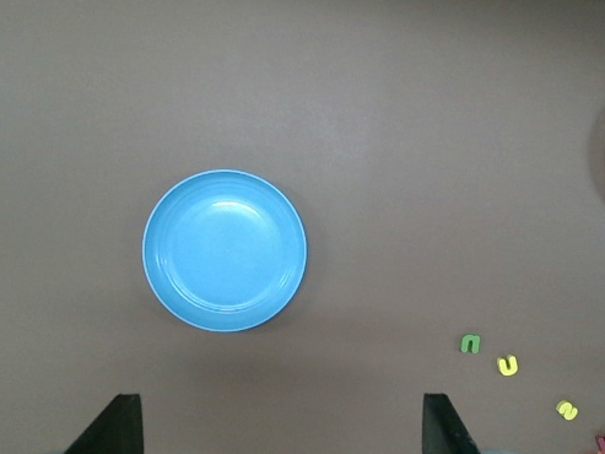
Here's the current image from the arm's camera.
Can you tell how far the spot at (145, 150) is from the camera in m? Round it.
0.59 meters
How far is the spot at (583, 264) from the spot at (441, 16) in m? Round it.
0.37 meters
i need the depth for the spot at (583, 264)
Use m. Round it.
0.62 meters
How distant is the spot at (435, 136) from the spot at (540, 0) in m? Round it.
0.22 meters
From the camera's point of view, is the spot at (435, 136) more than 0.3 meters away? Yes or no?
yes
Quick one: depth of the spot at (523, 400) in m? Round it.
0.63 meters
